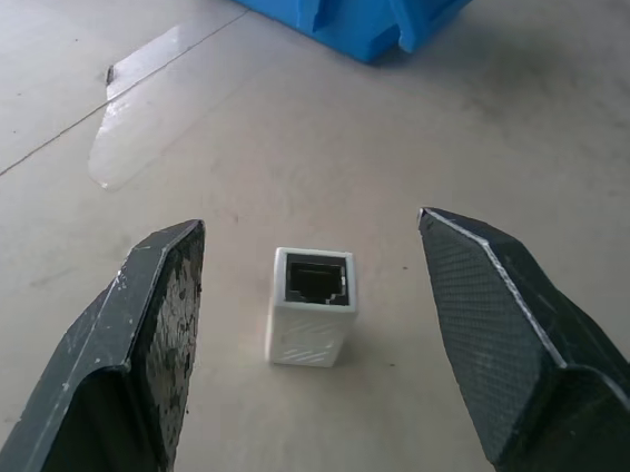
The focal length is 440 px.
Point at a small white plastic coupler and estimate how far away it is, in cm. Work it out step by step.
Pixel: (312, 305)
Endpoints: (270, 304), (355, 313)
Span in pixels = sqrt((355 - 270)^2 + (313 - 304)^2) = 85 px
Real span ≈ 2.0 cm
Depth = focal length * real span / span in pixels = 440 * 2.0 / 85 = 10.4 cm
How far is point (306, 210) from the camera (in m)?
0.165
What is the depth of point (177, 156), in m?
0.182
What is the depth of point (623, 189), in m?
0.179
